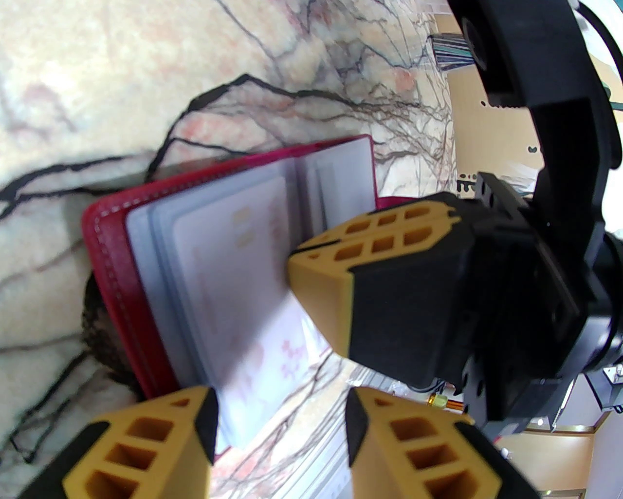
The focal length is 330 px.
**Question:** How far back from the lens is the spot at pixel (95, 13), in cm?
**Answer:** Roughly 5.7 cm.

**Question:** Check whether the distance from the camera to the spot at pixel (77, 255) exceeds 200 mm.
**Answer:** Nope

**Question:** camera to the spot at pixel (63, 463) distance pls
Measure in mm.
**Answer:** Approximately 41 mm.

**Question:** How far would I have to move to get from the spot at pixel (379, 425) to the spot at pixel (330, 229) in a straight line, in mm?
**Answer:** My estimate is 82 mm.

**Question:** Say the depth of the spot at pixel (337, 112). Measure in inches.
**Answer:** Maybe 6.1 in.

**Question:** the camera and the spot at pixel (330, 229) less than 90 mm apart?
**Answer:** Nope

